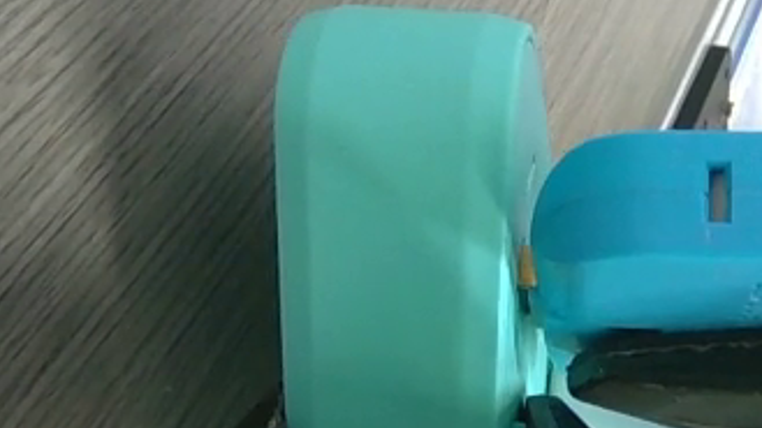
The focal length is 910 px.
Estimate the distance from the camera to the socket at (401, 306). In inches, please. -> 4.5
